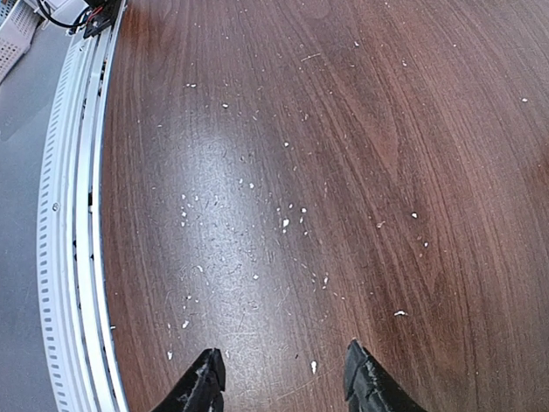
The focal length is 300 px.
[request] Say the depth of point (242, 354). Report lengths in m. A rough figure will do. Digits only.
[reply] 0.20
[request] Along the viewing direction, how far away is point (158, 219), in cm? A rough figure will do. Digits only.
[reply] 24
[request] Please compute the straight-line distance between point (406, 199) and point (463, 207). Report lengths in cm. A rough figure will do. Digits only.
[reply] 4
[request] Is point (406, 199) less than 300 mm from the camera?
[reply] yes
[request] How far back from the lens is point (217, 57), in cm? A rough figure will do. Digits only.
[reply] 27
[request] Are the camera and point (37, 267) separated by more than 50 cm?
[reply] no
